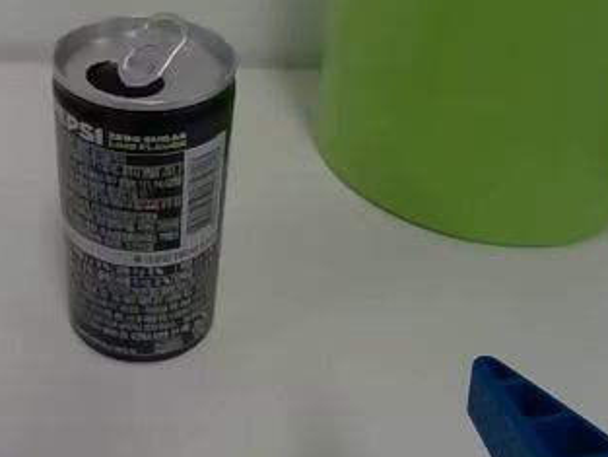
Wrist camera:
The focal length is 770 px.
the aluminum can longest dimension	113 millimeters
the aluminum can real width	50 millimeters
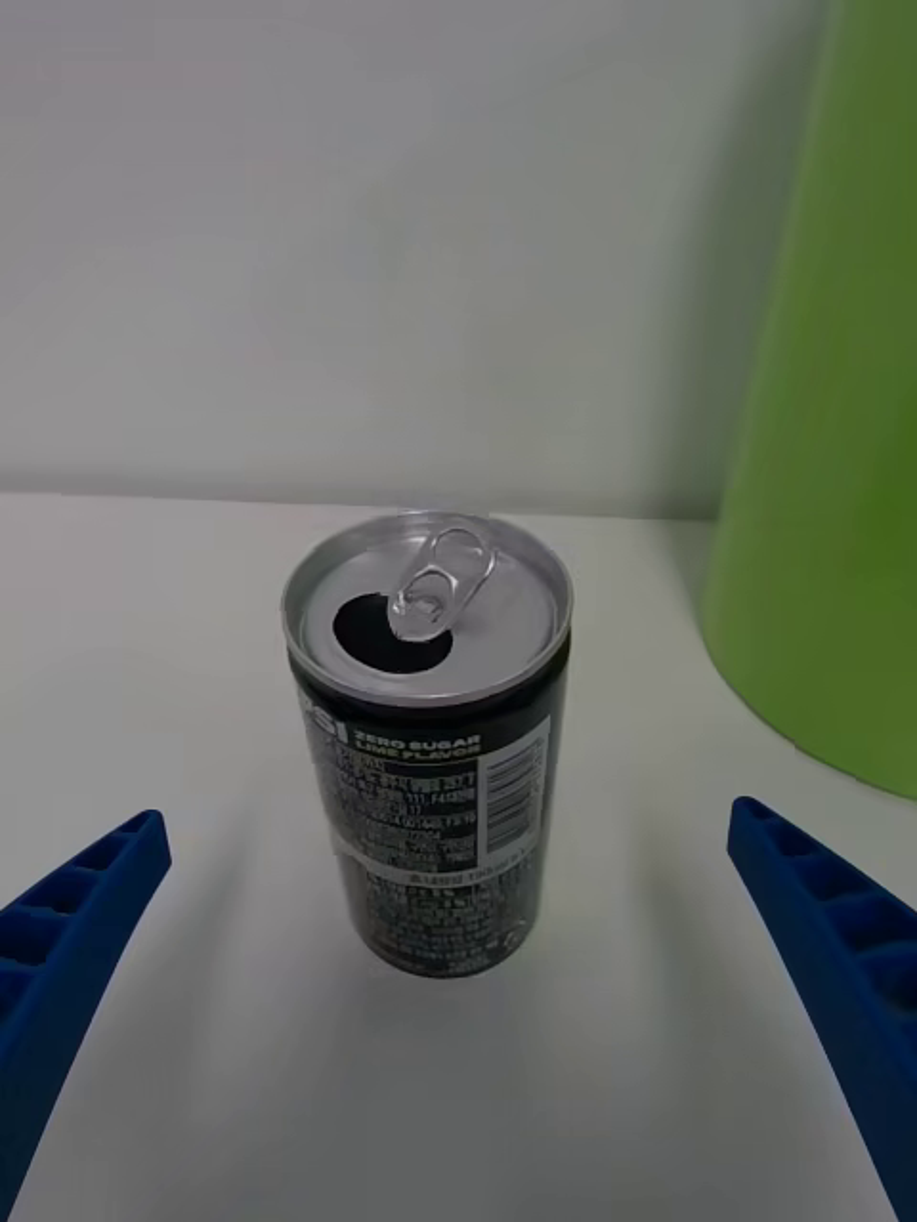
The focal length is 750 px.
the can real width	47 millimeters
